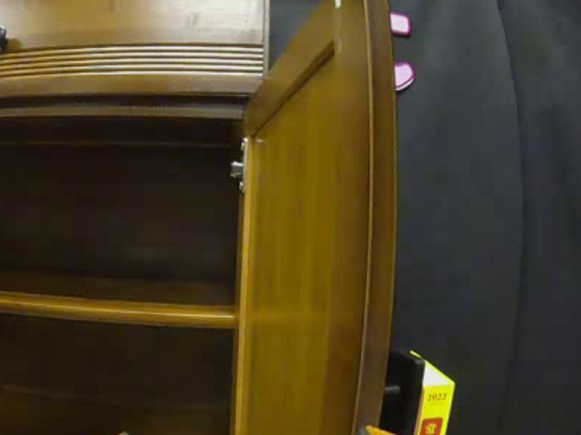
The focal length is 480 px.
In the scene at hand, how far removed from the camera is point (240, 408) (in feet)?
1.374

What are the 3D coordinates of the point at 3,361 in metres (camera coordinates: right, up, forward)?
(-0.545, -0.319, 0.733)

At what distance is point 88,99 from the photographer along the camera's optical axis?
0.437 m

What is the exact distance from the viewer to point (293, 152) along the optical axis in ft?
0.951

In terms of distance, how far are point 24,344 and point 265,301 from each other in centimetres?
64.3

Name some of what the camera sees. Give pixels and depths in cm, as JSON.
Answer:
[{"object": "yellow book", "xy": [433, 405], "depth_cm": 50.8}]

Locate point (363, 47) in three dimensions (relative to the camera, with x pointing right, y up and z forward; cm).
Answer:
(3.1, 7.9, 17.8)

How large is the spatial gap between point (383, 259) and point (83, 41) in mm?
434

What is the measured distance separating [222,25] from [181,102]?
108mm

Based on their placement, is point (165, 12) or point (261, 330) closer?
point (261, 330)

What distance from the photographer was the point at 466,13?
1082 millimetres

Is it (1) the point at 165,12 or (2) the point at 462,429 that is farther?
(2) the point at 462,429

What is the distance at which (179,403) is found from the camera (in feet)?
2.467

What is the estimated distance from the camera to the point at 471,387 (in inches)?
38.90

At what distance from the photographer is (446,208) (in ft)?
3.383

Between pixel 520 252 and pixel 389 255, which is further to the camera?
pixel 520 252

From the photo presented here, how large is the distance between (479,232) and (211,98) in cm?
79.8

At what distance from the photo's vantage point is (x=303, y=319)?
25.3 centimetres
